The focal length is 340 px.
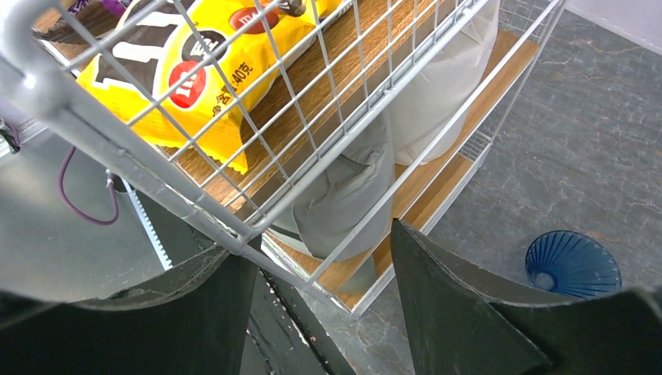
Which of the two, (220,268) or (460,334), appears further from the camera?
(220,268)

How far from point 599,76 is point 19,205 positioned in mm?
1091

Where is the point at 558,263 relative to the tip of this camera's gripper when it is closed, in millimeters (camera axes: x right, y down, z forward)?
(291, 78, 271)

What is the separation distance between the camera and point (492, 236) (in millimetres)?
479

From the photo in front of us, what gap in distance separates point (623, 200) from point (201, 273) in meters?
0.59

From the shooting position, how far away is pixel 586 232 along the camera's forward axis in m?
0.46

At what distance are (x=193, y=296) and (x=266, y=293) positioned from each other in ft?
1.48

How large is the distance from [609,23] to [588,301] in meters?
0.79

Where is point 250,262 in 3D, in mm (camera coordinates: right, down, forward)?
(-29, 27, 123)

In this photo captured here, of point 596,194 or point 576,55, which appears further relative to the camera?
point 576,55

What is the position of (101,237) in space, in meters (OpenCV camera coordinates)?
(-0.405, 0.087, 0.592)

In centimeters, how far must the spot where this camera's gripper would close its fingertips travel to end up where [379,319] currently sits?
35.8

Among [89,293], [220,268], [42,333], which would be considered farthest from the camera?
[89,293]

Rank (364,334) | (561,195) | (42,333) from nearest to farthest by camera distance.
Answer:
(42,333)
(364,334)
(561,195)

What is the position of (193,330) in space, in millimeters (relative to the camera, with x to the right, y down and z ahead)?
(-30, 32, 75)

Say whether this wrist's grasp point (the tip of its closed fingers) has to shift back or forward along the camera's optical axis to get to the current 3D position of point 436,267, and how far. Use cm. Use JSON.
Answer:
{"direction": "back", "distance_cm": 5.9}

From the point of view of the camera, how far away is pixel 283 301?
0.49m

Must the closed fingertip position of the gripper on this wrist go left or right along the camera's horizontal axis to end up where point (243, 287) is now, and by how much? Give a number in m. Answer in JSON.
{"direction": "left", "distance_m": 0.028}

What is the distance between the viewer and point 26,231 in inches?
24.72

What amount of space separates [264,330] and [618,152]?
0.58 m

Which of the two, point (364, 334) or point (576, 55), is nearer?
point (364, 334)

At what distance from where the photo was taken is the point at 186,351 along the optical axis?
7.1 cm

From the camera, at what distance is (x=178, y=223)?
1.887ft

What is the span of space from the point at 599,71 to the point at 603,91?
0.04 m

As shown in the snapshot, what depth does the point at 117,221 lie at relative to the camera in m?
0.60

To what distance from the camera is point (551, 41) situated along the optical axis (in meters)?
0.60

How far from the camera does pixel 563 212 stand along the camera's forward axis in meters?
0.48
